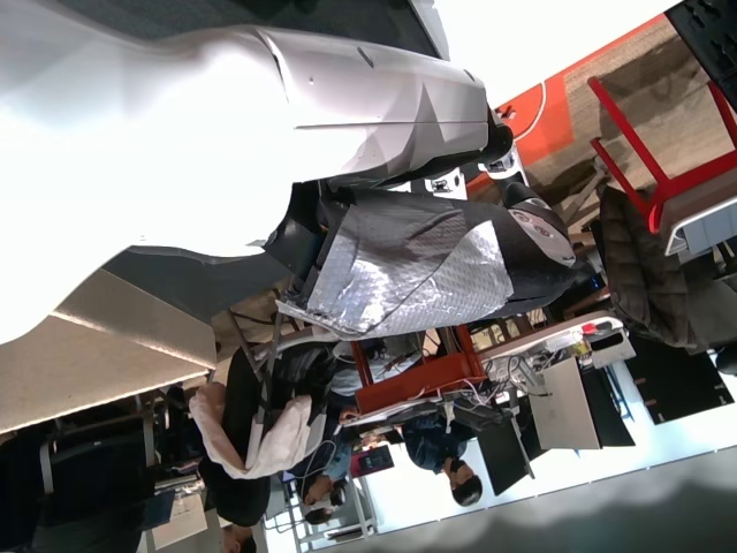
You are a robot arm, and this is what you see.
Work out whether pixel (235, 110) or pixel (135, 263) is the more distant one. Pixel (135, 263)
Which is closest to the camera between pixel (229, 499) and pixel (248, 106)? Pixel (248, 106)
is the camera less than 9 inches away from pixel (166, 274)
Write 1 for yes and 0 for no. 0
How far is pixel (209, 113) from me, looking through this camera in inches? 3.7 inches
